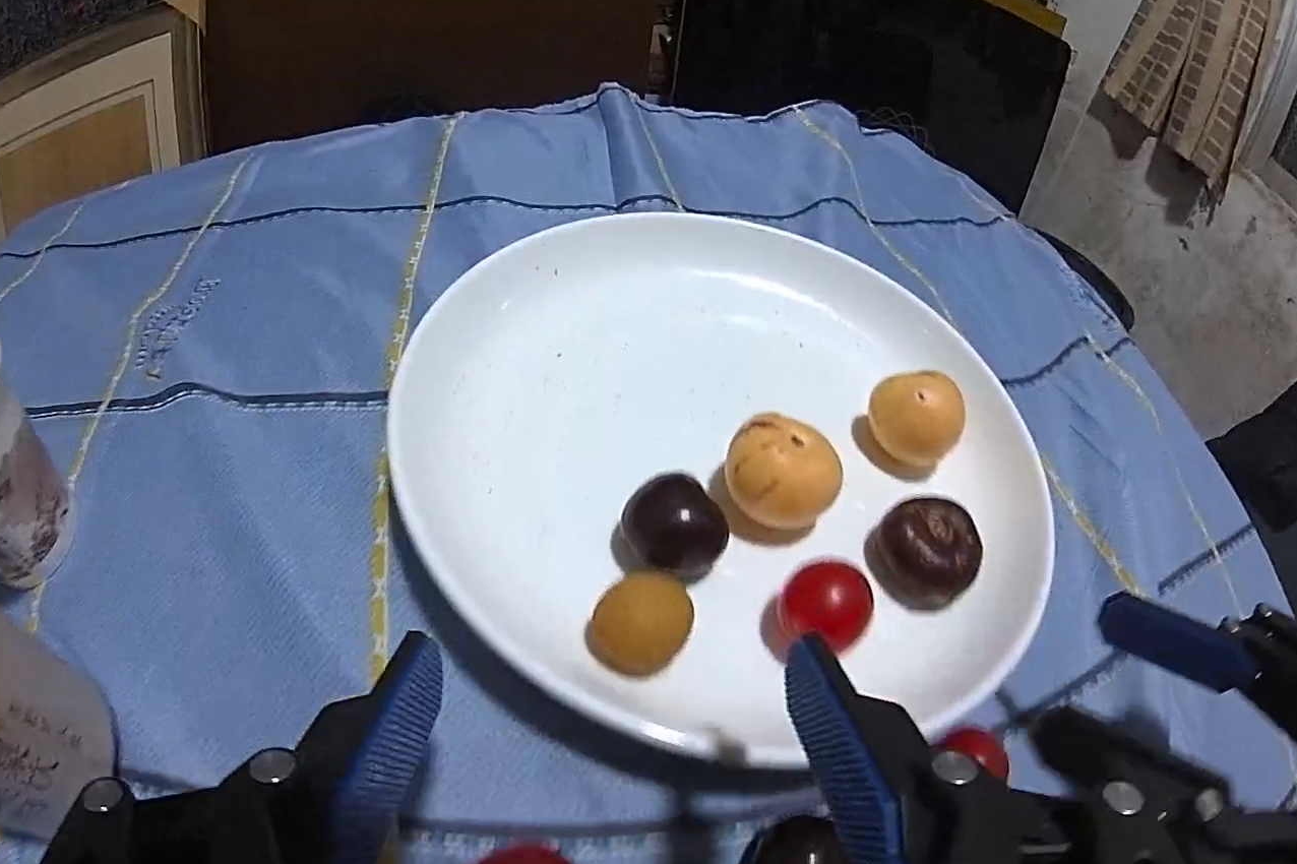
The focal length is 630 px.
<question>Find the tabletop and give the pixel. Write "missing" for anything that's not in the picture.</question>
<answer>(236, 448)</answer>
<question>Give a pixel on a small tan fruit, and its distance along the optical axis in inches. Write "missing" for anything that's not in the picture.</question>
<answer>(639, 621), 6.6 inches</answer>
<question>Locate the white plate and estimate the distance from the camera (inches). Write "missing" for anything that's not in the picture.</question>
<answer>(541, 387), 9.7 inches</answer>
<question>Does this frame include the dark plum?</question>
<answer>yes</answer>
